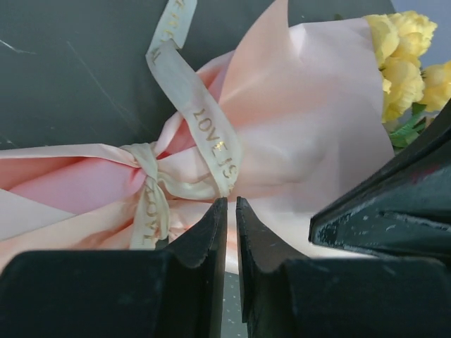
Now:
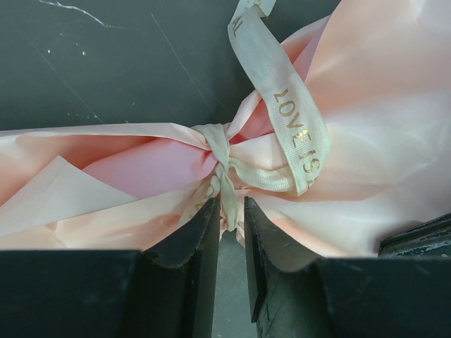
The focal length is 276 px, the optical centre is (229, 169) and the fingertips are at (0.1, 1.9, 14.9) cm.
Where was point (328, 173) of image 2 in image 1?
[243, 176]
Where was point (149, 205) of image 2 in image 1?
[81, 222]
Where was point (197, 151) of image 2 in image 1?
[127, 169]
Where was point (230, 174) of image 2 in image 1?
[159, 186]
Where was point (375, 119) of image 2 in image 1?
[276, 131]
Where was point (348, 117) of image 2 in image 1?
[254, 130]
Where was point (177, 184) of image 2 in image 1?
[111, 200]
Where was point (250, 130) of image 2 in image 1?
[175, 147]
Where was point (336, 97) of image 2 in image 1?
[243, 115]
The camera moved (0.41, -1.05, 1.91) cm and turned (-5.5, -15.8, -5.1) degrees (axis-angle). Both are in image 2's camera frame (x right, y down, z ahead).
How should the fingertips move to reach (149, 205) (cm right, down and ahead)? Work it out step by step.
Match in image 1: (81, 222)
Lens distortion: small
Without the rotation = (81, 222) rotated by (5.5, 15.8, 5.1) degrees = (167, 182)
Parallax in y = 182 - 205 = -23 px
Pixels from centre = 182 - 169 = 13 px
Depth = (focal length * move down - pixels from centre * move ahead) / parallax = (276 * (-1.05) - 13 * 1.91) / (-23) = (-289.8 - 24.83) / (-23) = -314.63 / (-23) = 13.7 cm
Right of the camera = (x - centre x) * depth / focal length = (149 - 229) * 13.7 / 276 = -4.0 cm
Down from the camera = (y - centre y) * depth / focal length = (205 - 169) * 13.7 / 276 = 1.8 cm
From the fingertips = (right, down, depth) - fingertips = (-4.0, 1.8, 13.7) - (0.1, 1.9, 14.9) = (-4.1, -0.1, -1.2) cm
Between the fingers? maybe
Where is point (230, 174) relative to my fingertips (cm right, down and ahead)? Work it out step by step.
Match in image 1: (159, 186)
Lens distortion: small
Without the rotation = (159, 186) rotated by (5.5, 15.8, 5.1) degrees = (237, 156)
Parallax in y = 156 - 174 = -18 px
Pixels from centre = 156 - 169 = -13 px
Depth = (focal length * move down - pixels from centre * move ahead) / parallax = (276 * (-1.05) - (-13) * 1.91) / (-18) = (-289.8 - (-24.83)) / (-18) = -264.97 / (-18) = 14.7 cm
Right of the camera = (x - centre x) * depth / focal length = (230 - 229) * 14.7 / 276 = 0.1 cm
Down from the camera = (y - centre y) * depth / focal length = (174 - 169) * 14.7 / 276 = 0.3 cm
From the fingertips = (right, down, depth) - fingertips = (0.1, 0.3, 14.7) - (0.1, 1.9, 14.9) = (0.0, -1.6, -0.2) cm
Between the fingers? maybe
